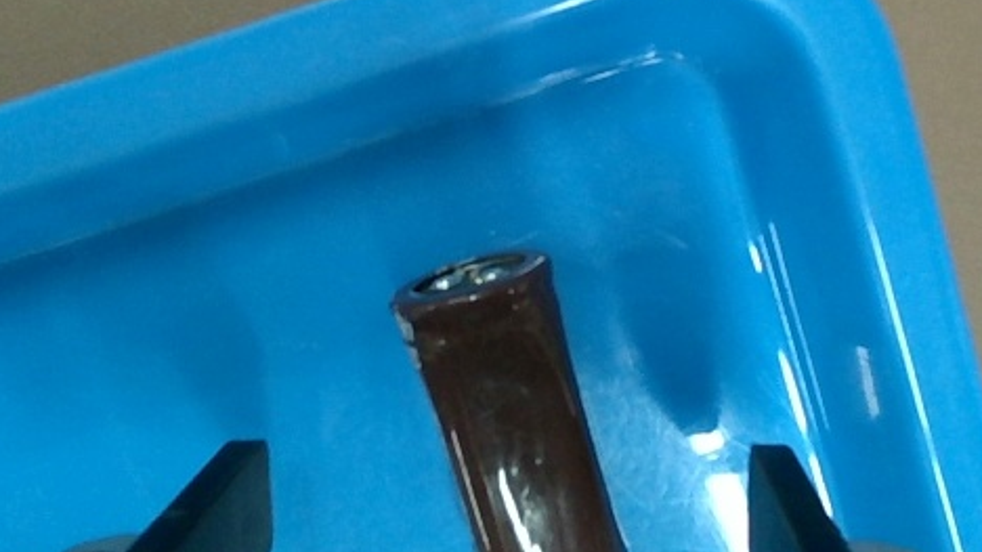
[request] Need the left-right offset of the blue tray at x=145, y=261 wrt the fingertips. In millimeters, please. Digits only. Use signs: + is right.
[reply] -71
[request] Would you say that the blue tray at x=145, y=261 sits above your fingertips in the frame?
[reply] yes
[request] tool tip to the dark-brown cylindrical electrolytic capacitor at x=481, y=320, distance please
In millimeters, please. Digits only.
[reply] 49
